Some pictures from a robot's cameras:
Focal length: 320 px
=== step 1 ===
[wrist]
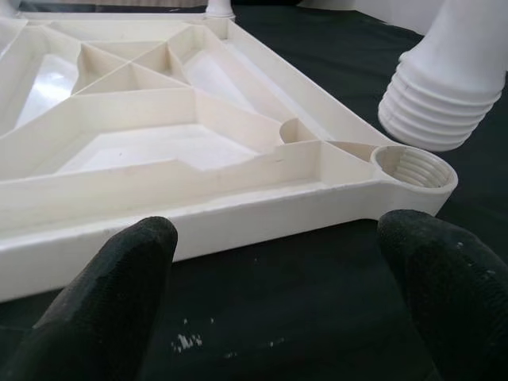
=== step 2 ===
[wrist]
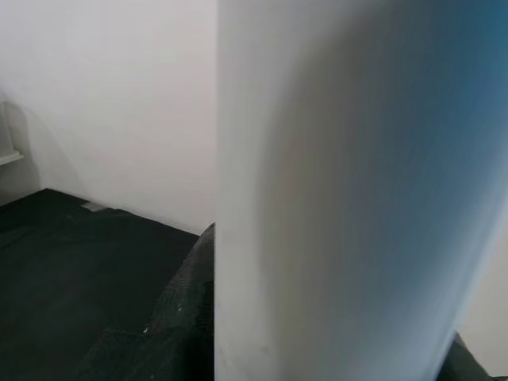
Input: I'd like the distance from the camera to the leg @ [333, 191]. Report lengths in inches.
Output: 2.3
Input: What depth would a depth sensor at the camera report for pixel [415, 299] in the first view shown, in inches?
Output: 3.1
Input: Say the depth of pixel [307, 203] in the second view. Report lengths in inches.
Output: 2.4
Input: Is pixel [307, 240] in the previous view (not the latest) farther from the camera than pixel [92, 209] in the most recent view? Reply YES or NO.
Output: NO
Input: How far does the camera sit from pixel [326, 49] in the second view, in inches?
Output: 2.4
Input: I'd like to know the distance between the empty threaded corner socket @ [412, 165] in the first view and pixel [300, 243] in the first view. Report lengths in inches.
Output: 3.4
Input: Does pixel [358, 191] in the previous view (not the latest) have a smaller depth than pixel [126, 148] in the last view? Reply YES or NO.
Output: YES
